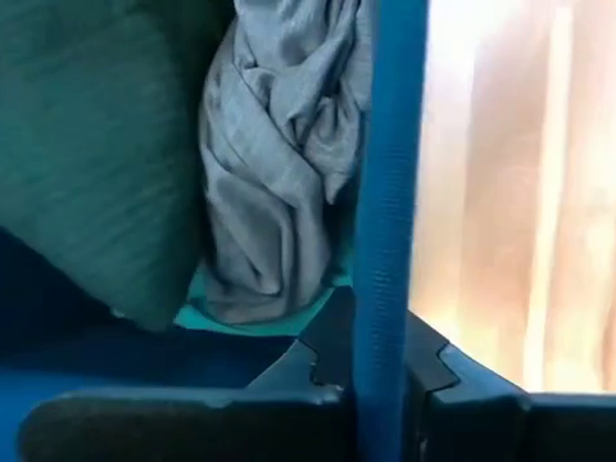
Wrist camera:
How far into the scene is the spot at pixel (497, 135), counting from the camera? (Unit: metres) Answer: 0.288 metres
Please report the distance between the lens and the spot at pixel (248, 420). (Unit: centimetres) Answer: 3.6 centimetres
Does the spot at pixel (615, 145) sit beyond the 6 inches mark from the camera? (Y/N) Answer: Y
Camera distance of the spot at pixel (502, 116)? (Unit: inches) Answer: 11.3 inches
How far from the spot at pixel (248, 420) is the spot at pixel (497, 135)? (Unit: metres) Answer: 0.300 metres
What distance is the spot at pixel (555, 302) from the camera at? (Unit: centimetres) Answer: 26.8 centimetres
